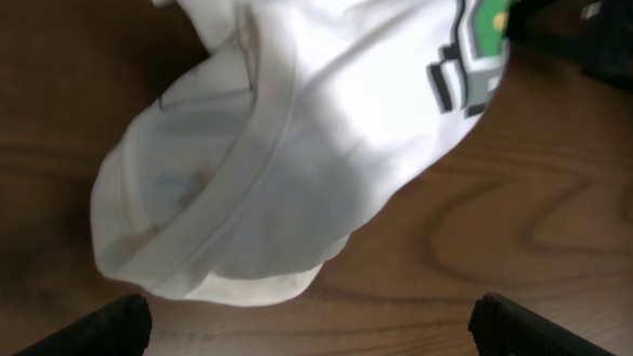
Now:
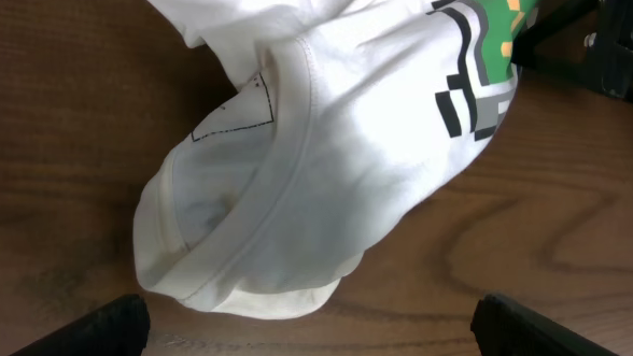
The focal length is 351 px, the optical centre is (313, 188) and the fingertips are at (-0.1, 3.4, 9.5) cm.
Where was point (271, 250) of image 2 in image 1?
[251, 232]
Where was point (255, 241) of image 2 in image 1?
[232, 222]
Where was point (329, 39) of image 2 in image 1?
[315, 0]
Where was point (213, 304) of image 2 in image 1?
[185, 291]
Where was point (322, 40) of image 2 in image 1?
[307, 2]
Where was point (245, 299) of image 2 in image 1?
[221, 285]
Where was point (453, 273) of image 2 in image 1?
[437, 255]
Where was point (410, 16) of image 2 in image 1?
out of view
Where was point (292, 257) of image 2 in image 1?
[274, 240]
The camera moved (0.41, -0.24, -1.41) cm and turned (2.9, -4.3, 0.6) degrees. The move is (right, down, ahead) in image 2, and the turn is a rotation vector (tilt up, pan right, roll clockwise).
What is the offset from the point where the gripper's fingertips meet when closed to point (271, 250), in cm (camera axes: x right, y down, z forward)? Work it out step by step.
Match in image 1: (251, 232)
Lens distortion: small
Corrected for the turn = (251, 232) rotated by (-2.9, 4.3, -0.6) degrees = (278, 250)
Disparity in x = 278 - 271 = 7 px, too small to triangulate
Depth by eye ≈ 14.7 cm
Right of the camera = (x - centre x) * depth / focal length = (271 - 313) * 14.7 / 351 = -1.8 cm
Down from the camera = (y - centre y) * depth / focal length = (250 - 188) * 14.7 / 351 = 2.6 cm
Offset = (right, down, depth) - fingertips = (-1.8, 2.6, 14.7) - (-0.1, 3.4, 9.5) = (-1.7, -0.8, 5.2) cm
Would the fingertips close on that exact spot? no
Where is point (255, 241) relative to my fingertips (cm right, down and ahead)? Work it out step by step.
Match in image 1: (232, 222)
Lens distortion: small
Corrected for the turn = (232, 222) rotated by (-2.9, 4.3, -0.6) degrees = (259, 240)
Disparity in x = 259 - 255 = 4 px, too small to triangulate
Depth by eye ≈ 14.7 cm
Right of the camera = (x - centre x) * depth / focal length = (255 - 313) * 14.7 / 351 = -2.4 cm
Down from the camera = (y - centre y) * depth / focal length = (241 - 188) * 14.7 / 351 = 2.2 cm
Offset = (right, down, depth) - fingertips = (-2.4, 2.2, 14.7) - (-0.1, 3.4, 9.5) = (-2.3, -1.2, 5.2) cm
Would the fingertips close on that exact spot? no
